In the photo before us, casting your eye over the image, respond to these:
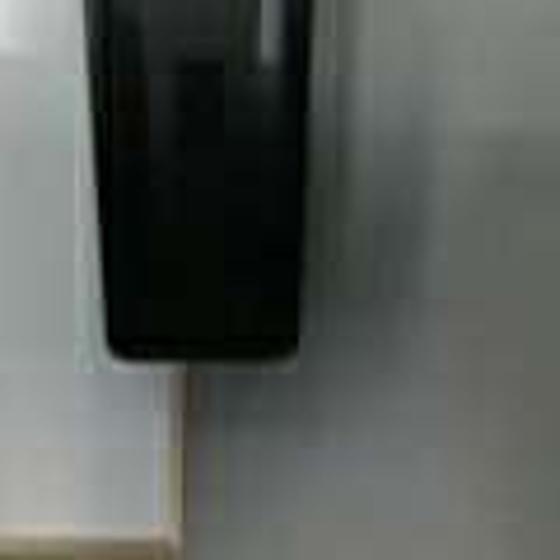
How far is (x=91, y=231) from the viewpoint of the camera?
0.20 metres

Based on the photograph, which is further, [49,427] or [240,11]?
[49,427]

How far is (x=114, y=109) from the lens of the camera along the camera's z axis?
15.8cm

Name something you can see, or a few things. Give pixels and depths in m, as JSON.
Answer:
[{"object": "eraser", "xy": [198, 175], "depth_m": 0.163}]

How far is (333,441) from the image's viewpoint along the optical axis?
0.24 meters

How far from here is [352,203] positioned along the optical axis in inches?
8.46

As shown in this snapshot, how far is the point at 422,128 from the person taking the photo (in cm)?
20.9

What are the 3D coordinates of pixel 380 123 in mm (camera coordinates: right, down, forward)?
(23, -53, 208)

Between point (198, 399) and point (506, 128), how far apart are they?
0.13 metres

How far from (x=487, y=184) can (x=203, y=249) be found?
0.10 meters

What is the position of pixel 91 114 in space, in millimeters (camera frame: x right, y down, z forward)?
(-48, -42, 161)

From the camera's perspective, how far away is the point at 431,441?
23.9cm

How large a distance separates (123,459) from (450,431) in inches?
4.22

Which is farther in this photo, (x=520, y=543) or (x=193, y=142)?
(x=520, y=543)

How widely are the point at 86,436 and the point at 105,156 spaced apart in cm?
9.8

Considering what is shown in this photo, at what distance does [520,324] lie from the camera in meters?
0.23

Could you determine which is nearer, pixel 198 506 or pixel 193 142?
pixel 193 142

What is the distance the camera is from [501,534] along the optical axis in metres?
0.25
